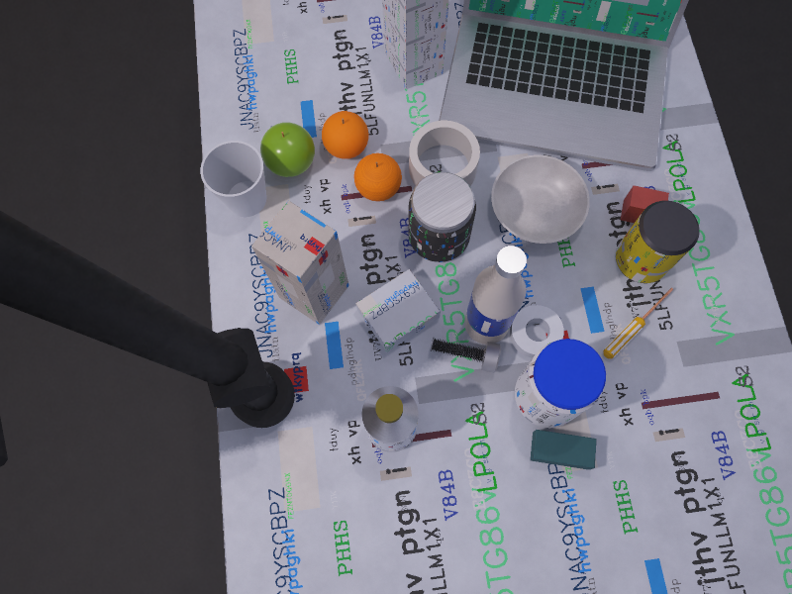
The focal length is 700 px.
1. Need to know the nearer one: the screwdriver at (x=629, y=333) or the jar at (x=560, y=383).
the jar
2. I'm wondering how far the screwdriver at (x=629, y=333) is from the box at (x=303, y=261).
440 millimeters
3. Give the 3D distance separating the jar at (x=560, y=383) and the bottle at (x=390, y=418).
192 millimeters
4. Which one is closer to the lens, the bottle at (x=390, y=418) or pixel (x=28, y=324), in this image?
the bottle at (x=390, y=418)
5. How much further from the lens than the box at (x=303, y=261) is pixel (x=426, y=76)?
277 millimeters
6. Depth estimate for pixel (x=188, y=187), please.
1807 millimeters
7. Please determine whether pixel (x=612, y=136) is closer to the camera than pixel (x=64, y=534). Yes or no?
yes
8. How far does the camera sit from pixel (x=544, y=75)?
1047 millimeters
